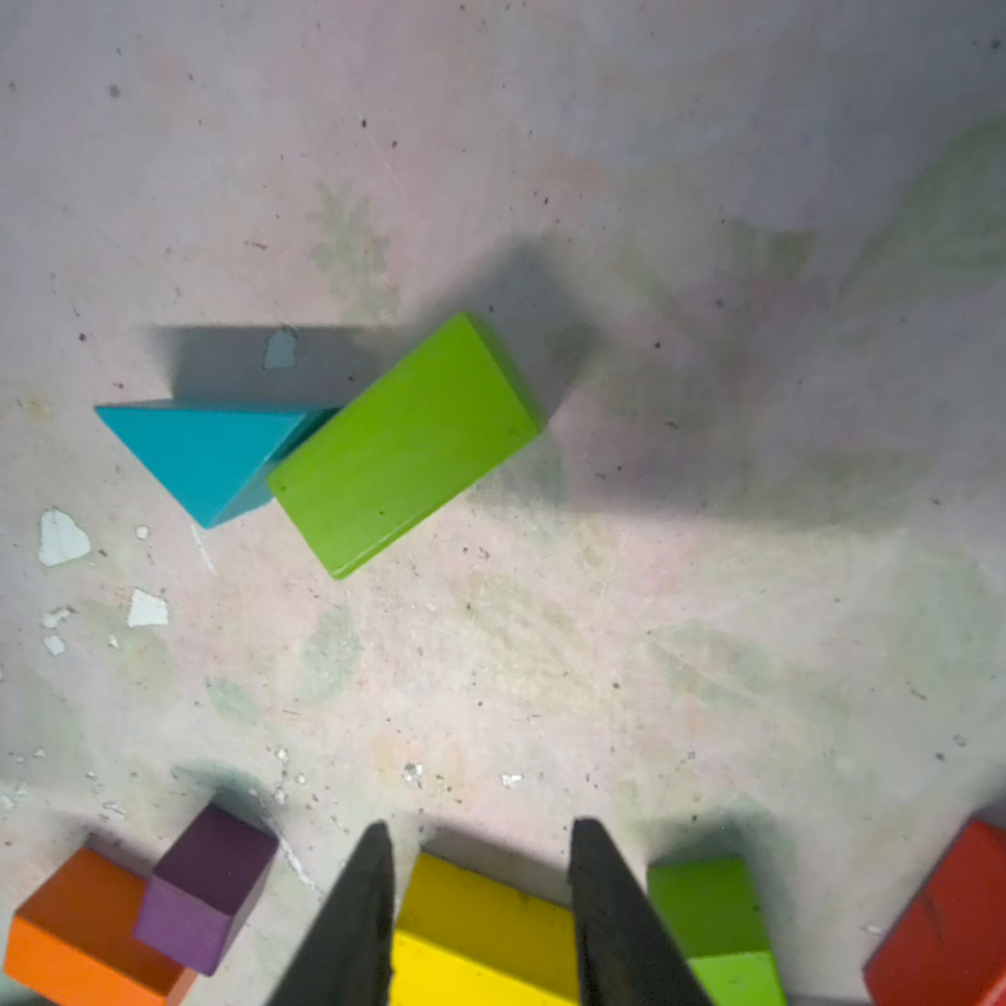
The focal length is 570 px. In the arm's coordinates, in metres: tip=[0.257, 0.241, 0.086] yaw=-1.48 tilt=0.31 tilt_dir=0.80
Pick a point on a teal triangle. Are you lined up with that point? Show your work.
Teal triangle: pixel (208, 452)
Where the gripper would land: (520, 639)
Error right in the image ≈ -0.073 m
Error up in the image ≈ 0.053 m
Image right, in the arm's axes = (cos(yaw), sin(yaw)) = (cos(-1.48), sin(-1.48)) = (0.091, -0.996)
Image up, in the arm's axes = (-sin(yaw), cos(yaw)) = (0.996, 0.091)
Move = error right * image right + error up * image up = -0.073 * (0.091, -0.996) + 0.053 * (0.996, 0.091) = (0.046, 0.078) m
Goal = tip + move = (0.257, 0.241) + (0.046, 0.078) = (0.303, 0.319) m
Distance to move = sqrt(0.046^2 + 0.078^2) = 0.091 m
Lined up (within 0.02 m)? 0.091 >= 0.02, so no
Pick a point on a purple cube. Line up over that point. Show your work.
Purple cube: pixel (203, 892)
Where the gripper would land: (520, 639)
Error right in the image ≈ -0.093 m
Error up in the image ≈ -0.076 m
Image right, in the arm's axes = (cos(yaw), sin(yaw)) = (cos(-1.48), sin(-1.48)) = (0.091, -0.996)
Image up, in the arm's axes = (-sin(yaw), cos(yaw)) = (0.996, 0.091)
Move = error right * image right + error up * image up = -0.093 * (0.091, -0.996) + (-0.076) * (0.996, 0.091) = (-0.084, 0.086) m
Goal = tip + move = (0.257, 0.241) + (-0.084, 0.086) = (0.173, 0.327) m
Distance to move = sqrt((-0.084)^2 + 0.086^2) = 0.120 m
Lined up before the move (within 0.02 m)? 0.120 >= 0.02, so no
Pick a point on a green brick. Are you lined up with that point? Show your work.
Green brick: pixel (448, 413)
Where the gripper would land: (520, 639)
Error right in the image ≈ -0.013 m
Error up in the image ≈ 0.062 m
Image right, in the arm's axes = (cos(yaw), sin(yaw)) = (cos(-1.48), sin(-1.48)) = (0.091, -0.996)
Image up, in the arm's axes = (-sin(yaw), cos(yaw)) = (0.996, 0.091)
Move = error right * image right + error up * image up = -0.013 * (0.091, -0.996) + 0.062 * (0.996, 0.091) = (0.061, 0.019) m
Goal = tip + move = (0.257, 0.241) + (0.061, 0.019) = (0.318, 0.260) m
Distance to move = sqrt(0.061^2 + 0.019^2) = 0.064 m
Lined up (within 0.02 m)? 0.064 >= 0.02, so no
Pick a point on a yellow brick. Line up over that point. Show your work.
Yellow brick: pixel (482, 941)
Where the gripper would land: (520, 639)
Error right in the image ≈ -0.006 m
Error up in the image ≈ -0.082 m
Image right, in the arm's axes = (cos(yaw), sin(yaw)) = (cos(-1.48), sin(-1.48)) = (0.091, -0.996)
Image up, in the arm's axes = (-sin(yaw), cos(yaw)) = (0.996, 0.091)
Move = error right * image right + error up * image up = -0.006 * (0.091, -0.996) + (-0.082) * (0.996, 0.091) = (-0.082, -0.001) m
Goal = tip + move = (0.257, 0.241) + (-0.082, -0.001) = (0.175, 0.240) m
Distance to move = sqrt((-0.082)^2 + (-0.001)^2) = 0.082 m
Lined up before the move (within 0.02 m)? 0.082 >= 0.02, so no
